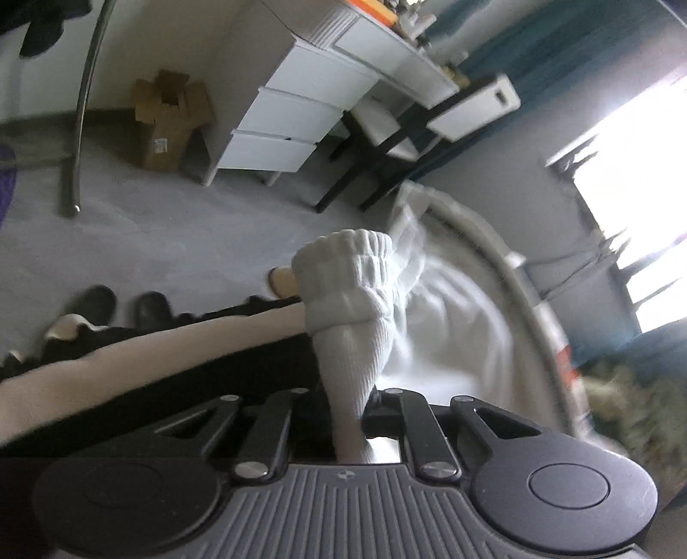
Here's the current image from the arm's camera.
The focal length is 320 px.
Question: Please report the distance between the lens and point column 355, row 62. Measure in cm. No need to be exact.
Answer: 76 centimetres.

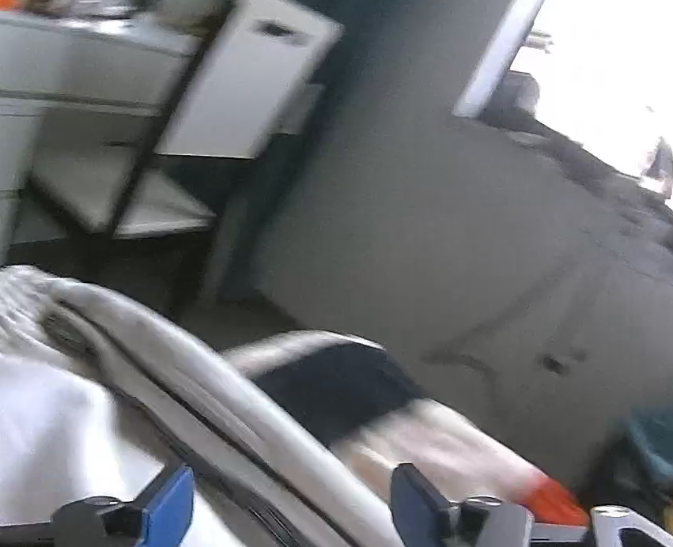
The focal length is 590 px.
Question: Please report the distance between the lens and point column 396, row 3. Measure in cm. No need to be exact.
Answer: 162 centimetres.

